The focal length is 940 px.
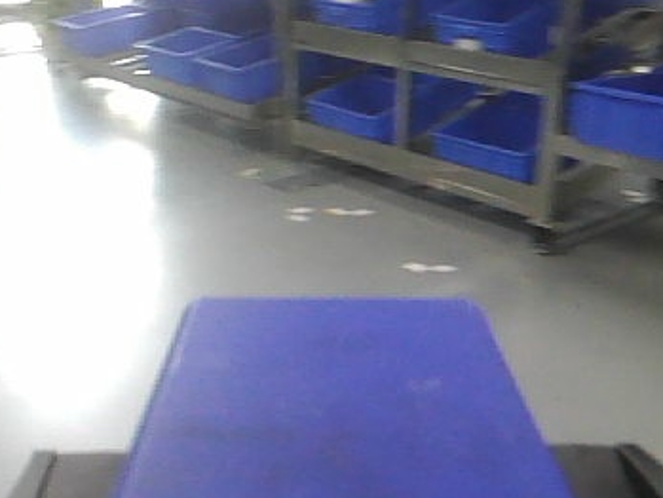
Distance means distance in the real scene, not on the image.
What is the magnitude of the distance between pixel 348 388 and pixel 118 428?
193.7cm

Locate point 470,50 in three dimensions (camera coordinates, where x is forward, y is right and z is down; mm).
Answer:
(3208, 467, -669)

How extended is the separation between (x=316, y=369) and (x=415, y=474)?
21 mm

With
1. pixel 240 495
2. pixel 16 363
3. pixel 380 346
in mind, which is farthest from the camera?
pixel 16 363

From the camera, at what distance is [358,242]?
2.918 meters

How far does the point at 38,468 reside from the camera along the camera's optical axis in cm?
10.9

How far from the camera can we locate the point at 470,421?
0.310ft

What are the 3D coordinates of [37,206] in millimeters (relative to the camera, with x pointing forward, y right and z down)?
(3317, -1019, -149)

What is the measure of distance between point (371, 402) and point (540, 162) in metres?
3.007

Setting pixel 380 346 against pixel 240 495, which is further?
pixel 380 346

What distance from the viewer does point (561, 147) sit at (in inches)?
115.99

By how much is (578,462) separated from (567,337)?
2267 millimetres

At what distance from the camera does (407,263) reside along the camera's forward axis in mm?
2766

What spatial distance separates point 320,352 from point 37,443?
1.938 metres

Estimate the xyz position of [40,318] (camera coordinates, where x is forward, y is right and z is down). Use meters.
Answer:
(2.449, -0.743, 0.178)

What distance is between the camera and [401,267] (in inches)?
107.55

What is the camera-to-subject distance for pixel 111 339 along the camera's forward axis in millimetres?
2338

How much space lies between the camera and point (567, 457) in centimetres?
10.8

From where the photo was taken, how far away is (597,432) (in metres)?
1.910

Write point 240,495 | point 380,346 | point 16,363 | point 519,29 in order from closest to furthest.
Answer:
point 240,495 < point 380,346 < point 16,363 < point 519,29

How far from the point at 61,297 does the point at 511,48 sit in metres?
1.629

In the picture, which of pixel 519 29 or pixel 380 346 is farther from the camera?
pixel 519 29

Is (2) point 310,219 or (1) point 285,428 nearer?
(1) point 285,428
